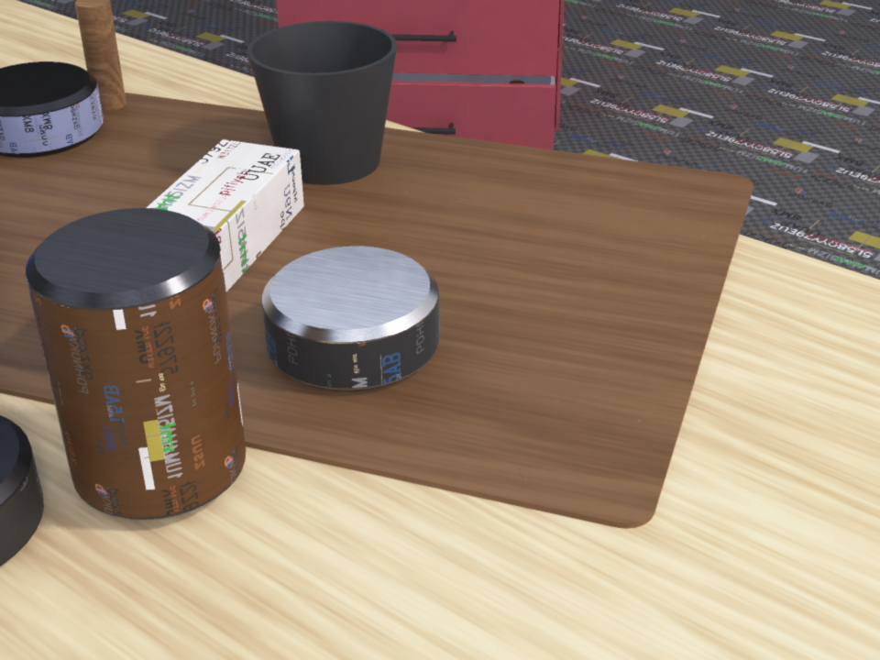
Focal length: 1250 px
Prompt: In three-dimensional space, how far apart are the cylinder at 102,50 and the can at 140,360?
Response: ~440 millimetres.

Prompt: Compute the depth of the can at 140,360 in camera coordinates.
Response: ~470 millimetres.

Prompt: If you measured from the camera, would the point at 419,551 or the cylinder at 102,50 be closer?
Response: The point at 419,551.

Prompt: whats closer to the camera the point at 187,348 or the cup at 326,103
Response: The point at 187,348.

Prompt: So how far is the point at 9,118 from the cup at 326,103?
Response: ~213 millimetres.

